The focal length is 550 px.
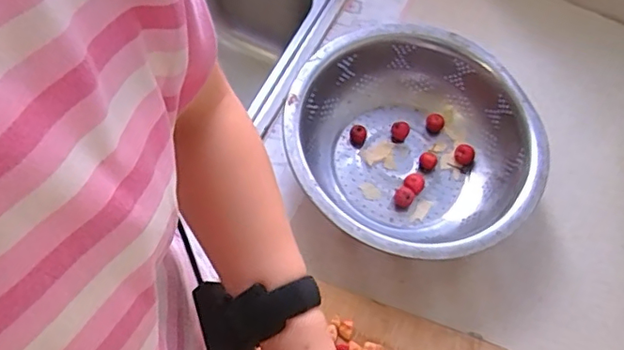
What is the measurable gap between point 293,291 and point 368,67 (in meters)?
0.362

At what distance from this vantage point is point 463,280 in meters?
0.583

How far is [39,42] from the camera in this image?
0.639 ft

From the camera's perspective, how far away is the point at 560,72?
2.416 ft

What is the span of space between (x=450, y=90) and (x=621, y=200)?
240 mm

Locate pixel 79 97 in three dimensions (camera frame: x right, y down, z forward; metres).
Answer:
(-0.087, -0.029, 0.209)

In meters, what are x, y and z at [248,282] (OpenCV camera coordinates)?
(-0.042, 0.072, 0.366)

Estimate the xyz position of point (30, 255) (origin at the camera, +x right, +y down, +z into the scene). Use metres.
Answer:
(-0.101, 0.029, 0.199)

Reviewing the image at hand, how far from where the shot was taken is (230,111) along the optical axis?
0.382 meters

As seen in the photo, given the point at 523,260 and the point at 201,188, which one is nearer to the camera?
the point at 201,188

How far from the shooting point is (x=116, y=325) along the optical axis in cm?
23.1

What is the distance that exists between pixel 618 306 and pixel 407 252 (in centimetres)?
26.8

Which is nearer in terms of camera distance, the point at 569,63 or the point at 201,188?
the point at 201,188

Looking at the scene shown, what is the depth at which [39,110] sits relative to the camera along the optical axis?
197 mm

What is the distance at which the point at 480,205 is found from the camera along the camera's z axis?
612 mm

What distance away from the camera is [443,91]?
2.170 ft

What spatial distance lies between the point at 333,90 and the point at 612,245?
0.366 m

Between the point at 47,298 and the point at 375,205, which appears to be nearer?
the point at 47,298

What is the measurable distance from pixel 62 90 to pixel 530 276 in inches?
21.09

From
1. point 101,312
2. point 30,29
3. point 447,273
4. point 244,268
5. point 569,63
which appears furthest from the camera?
point 569,63

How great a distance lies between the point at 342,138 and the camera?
0.645m

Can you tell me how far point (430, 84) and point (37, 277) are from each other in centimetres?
54.0

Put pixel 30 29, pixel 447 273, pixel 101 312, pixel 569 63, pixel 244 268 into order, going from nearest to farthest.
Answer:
pixel 30 29
pixel 101 312
pixel 244 268
pixel 447 273
pixel 569 63
